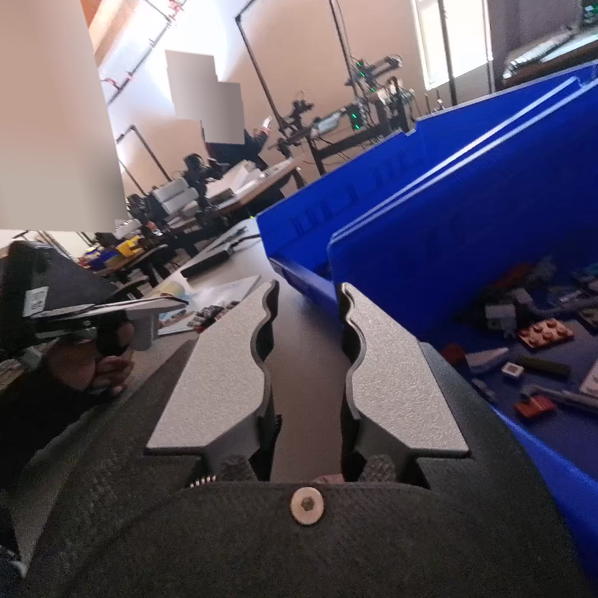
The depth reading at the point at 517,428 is 9.8 centimeters.
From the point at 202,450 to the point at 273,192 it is 174.0 centimeters.
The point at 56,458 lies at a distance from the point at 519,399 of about 43.8 centimeters.
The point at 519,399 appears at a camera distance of 15.0 centimeters.
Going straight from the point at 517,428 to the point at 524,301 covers 13.3 centimeters.
